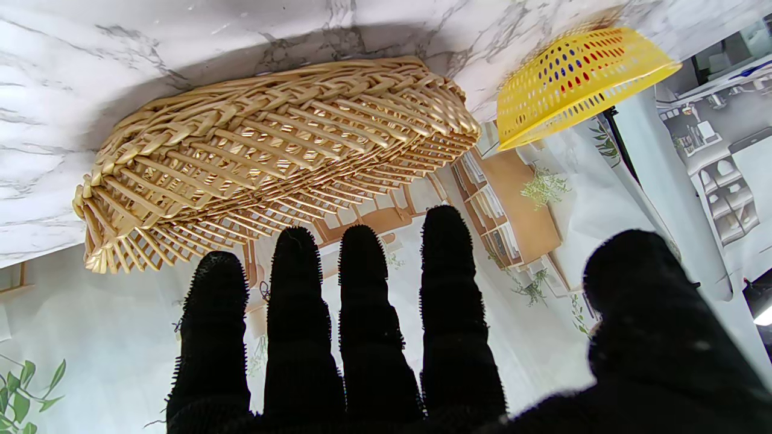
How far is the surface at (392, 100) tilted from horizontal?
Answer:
72 degrees
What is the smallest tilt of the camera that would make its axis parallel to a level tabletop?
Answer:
3 degrees
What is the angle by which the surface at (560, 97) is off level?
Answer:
64 degrees
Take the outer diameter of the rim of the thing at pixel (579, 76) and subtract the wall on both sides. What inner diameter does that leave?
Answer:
6.4 in
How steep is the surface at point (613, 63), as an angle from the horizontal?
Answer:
65 degrees
